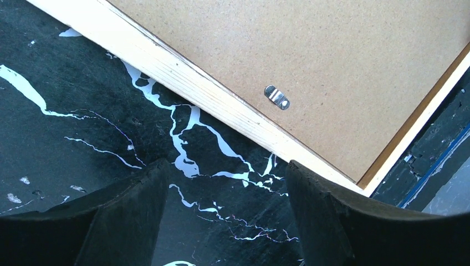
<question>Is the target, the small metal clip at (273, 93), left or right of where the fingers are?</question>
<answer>right</answer>
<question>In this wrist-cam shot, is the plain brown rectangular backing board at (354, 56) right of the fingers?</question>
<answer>yes</answer>
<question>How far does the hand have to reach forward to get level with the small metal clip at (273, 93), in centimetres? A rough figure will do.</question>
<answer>roughly 3 centimetres</answer>
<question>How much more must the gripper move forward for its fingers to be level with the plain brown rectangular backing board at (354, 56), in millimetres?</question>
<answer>roughly 66 millimetres</answer>
